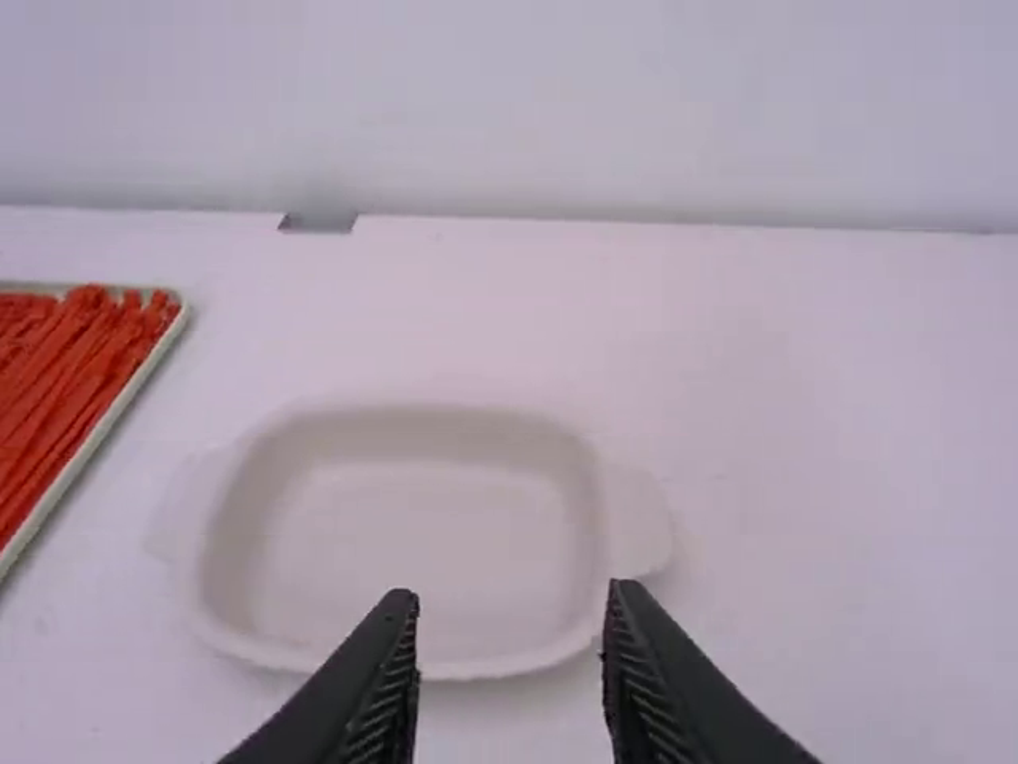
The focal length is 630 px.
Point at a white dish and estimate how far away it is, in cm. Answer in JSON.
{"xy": [485, 510], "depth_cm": 33.0}
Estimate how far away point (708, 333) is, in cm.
42.7
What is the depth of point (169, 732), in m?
0.260
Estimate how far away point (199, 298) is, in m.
0.467
